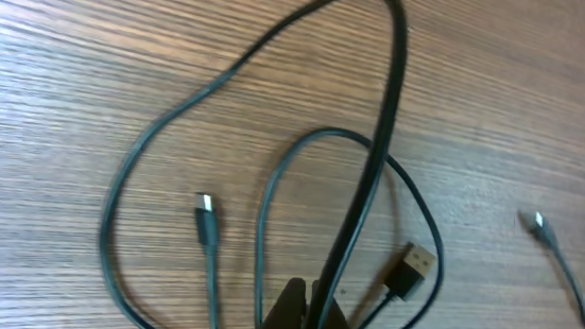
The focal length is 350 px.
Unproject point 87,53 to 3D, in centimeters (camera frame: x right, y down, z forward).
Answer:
(-8.0, -4.3, 14.0)

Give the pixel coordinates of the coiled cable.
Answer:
(389, 100)

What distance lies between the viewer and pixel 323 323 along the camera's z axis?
0.066 metres

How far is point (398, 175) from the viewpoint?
0.582 feet

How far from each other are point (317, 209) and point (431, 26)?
112 mm

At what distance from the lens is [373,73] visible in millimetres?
170

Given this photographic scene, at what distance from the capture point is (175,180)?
15.1cm

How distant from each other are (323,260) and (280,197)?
39 millimetres

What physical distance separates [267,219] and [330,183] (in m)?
0.035

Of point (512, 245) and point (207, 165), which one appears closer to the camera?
point (207, 165)

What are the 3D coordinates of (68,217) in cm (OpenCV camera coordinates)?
(-9.0, 2.1, 14.2)

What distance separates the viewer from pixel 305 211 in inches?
6.54

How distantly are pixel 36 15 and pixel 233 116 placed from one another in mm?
80

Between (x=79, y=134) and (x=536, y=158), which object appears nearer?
(x=79, y=134)

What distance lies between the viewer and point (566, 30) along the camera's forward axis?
0.199m

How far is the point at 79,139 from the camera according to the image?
0.463 ft

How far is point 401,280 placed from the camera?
0.173 metres
